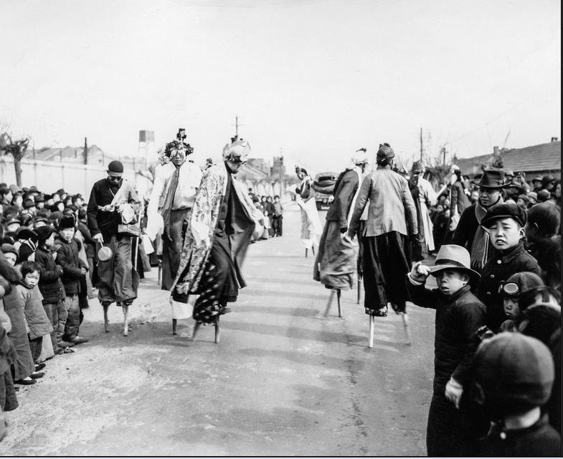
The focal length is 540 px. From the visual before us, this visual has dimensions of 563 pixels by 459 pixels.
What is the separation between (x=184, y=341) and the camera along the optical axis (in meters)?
5.91

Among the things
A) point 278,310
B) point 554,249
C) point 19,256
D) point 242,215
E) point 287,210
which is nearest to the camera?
point 554,249

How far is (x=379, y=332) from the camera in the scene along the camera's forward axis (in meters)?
6.25

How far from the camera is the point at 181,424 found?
12.3ft

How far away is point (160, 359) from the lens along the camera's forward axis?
525cm

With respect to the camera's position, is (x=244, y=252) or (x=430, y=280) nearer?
(x=244, y=252)

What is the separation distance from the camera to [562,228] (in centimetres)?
213

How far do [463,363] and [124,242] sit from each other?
4.78 m

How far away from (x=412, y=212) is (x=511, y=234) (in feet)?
8.42

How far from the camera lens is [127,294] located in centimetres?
626

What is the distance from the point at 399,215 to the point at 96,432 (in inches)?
143

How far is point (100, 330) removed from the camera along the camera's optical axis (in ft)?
20.9

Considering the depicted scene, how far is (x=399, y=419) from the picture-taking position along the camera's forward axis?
387 cm

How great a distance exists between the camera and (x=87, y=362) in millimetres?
5199

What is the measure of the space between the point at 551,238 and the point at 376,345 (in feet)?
10.5

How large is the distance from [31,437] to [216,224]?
2.80 metres

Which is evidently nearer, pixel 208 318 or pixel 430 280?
pixel 208 318

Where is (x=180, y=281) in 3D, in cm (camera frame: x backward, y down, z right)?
(-575, 55, -107)

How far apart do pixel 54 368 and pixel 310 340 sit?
2.55m

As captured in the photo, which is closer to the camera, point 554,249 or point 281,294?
point 554,249

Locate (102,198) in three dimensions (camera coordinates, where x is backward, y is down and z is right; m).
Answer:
(-6.61, -0.37, -2.17)

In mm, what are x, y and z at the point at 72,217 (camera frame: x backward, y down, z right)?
(-5949, -133, -2284)

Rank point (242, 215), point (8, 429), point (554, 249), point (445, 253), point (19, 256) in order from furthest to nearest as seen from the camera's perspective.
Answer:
point (242, 215) → point (19, 256) → point (8, 429) → point (445, 253) → point (554, 249)
